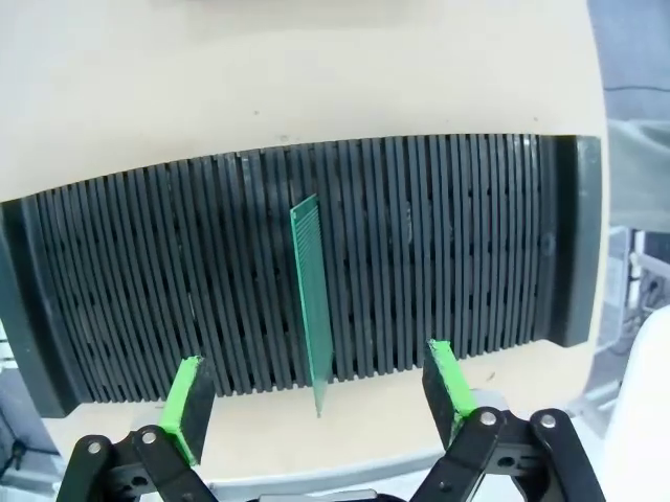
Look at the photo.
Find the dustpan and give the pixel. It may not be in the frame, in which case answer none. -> none
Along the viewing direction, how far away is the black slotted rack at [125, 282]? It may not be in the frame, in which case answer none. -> 0.241 m
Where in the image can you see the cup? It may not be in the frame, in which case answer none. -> none
